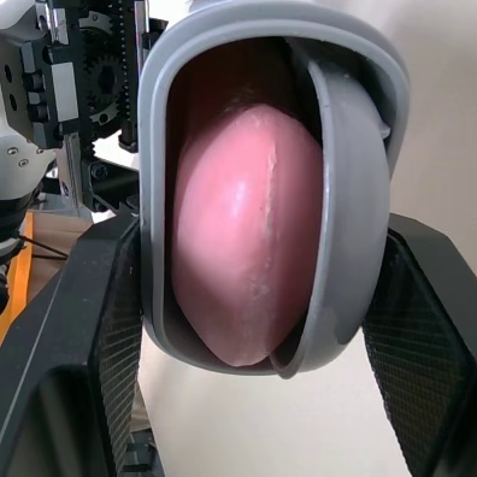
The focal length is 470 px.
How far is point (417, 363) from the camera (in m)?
0.065
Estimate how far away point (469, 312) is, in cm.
6.0
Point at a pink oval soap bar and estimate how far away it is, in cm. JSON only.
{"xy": [249, 175], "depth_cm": 6.4}
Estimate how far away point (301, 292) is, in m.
0.069
